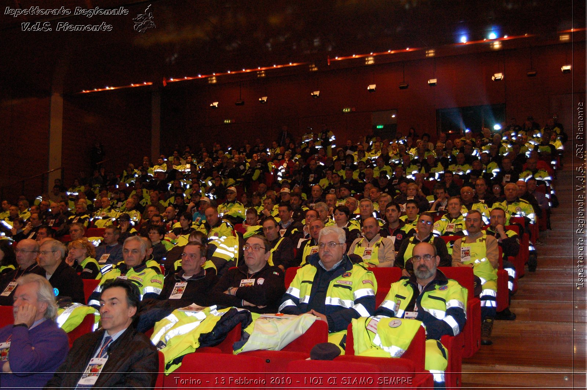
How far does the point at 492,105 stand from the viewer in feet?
44.1

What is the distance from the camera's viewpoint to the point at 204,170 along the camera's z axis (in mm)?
12016

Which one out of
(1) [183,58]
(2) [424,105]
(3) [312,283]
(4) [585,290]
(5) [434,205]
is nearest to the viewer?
(3) [312,283]

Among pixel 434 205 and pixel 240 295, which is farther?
pixel 434 205

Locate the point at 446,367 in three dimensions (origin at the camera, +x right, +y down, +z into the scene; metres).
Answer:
(0.81, 0.91, 2.53)

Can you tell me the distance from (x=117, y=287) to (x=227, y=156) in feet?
33.9

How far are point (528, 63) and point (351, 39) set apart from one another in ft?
19.1

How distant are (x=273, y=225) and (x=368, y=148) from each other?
6.92m

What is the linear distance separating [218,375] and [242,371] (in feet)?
0.34

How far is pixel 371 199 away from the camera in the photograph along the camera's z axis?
24.5 feet

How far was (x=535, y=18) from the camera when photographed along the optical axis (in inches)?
384

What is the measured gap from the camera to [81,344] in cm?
232

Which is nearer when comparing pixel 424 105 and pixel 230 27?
pixel 230 27

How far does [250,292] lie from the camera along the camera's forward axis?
3.35 meters

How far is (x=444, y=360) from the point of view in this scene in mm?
2520

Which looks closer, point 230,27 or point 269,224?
point 269,224

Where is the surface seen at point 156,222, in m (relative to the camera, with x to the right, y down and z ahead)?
(-1.91, 0.38, 6.64)

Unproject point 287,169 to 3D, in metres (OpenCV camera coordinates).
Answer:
(-0.14, -0.60, 11.43)

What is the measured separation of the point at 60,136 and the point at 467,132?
1103 cm

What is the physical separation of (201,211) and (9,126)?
25.8ft

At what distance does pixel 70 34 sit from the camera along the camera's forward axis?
9.09 metres

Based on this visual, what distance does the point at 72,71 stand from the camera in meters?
11.7

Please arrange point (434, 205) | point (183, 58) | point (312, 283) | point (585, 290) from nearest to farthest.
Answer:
point (312, 283), point (585, 290), point (434, 205), point (183, 58)
